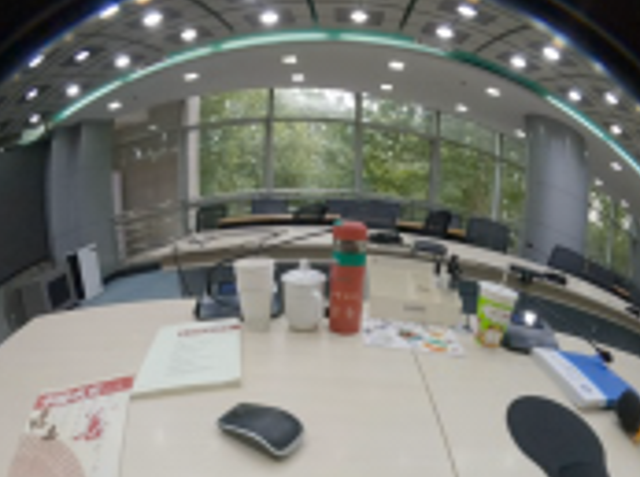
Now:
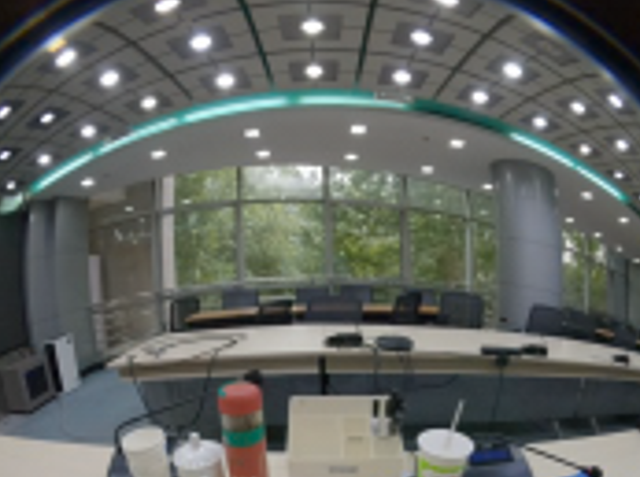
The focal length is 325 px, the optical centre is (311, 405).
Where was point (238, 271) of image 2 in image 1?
[264, 183]
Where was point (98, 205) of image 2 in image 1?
[121, 126]
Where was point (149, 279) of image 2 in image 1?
[174, 189]
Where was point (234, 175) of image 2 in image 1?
[266, 95]
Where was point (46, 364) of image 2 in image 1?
[68, 273]
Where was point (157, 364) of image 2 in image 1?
[203, 251]
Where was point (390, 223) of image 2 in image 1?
[417, 151]
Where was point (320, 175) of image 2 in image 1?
[348, 101]
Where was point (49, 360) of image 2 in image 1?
[72, 269]
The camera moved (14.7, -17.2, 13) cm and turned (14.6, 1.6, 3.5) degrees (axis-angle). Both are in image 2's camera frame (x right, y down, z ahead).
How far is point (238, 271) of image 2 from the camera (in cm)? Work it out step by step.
In image 1: (264, 183)
Lens distortion: too large to triangulate
Depth ≈ 493.2 cm
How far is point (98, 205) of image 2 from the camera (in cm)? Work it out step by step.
In image 1: (121, 126)
Lens distortion: too large to triangulate
Depth ≈ 381.9 cm
